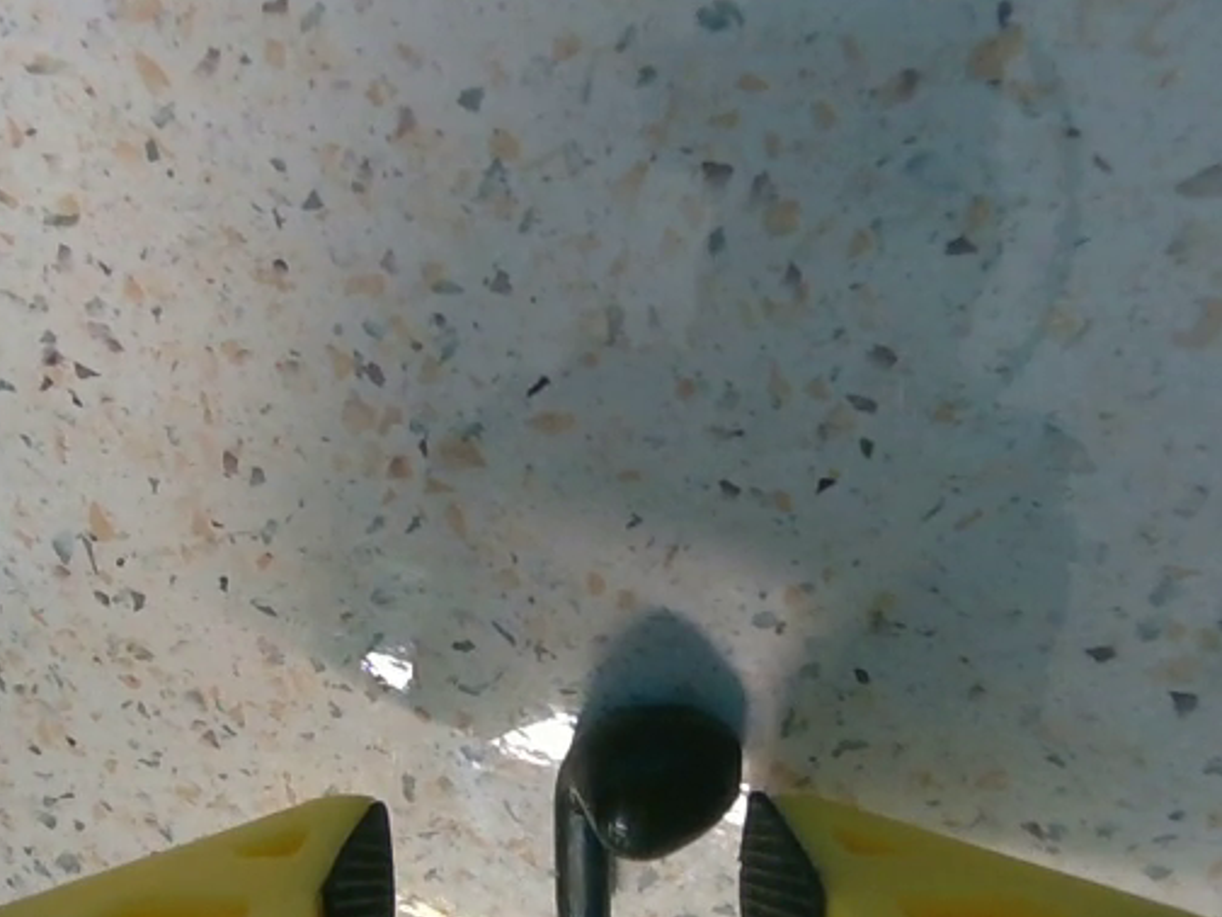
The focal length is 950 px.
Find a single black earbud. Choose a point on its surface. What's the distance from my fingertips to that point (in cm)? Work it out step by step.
Where the fingertips would meet: pixel (565, 840), depth: about 9.3 cm
Single black earbud: pixel (651, 775), depth: about 9.1 cm
Ahead = object depth - fingertip depth = 9.1 - 9.3 = -0.2 cm
Right of the fingertips: about 0.8 cm
Down from the fingertips: about -0.7 cm
Distance = sqrt(ahead^2 + right^2 + down^2) = sqrt((-0.2)^2 + 0.8^2 + (-0.7)^2) = 1.1 cm
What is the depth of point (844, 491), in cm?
8.6
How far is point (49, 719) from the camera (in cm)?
11.9
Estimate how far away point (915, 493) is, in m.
0.08
